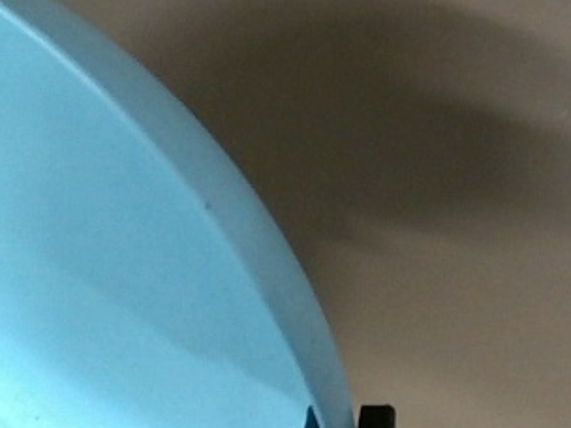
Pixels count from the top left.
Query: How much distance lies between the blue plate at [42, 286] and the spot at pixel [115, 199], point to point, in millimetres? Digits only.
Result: 45
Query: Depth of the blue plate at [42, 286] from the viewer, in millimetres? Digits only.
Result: 199
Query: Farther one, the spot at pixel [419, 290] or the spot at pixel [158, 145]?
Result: spot at pixel [419, 290]
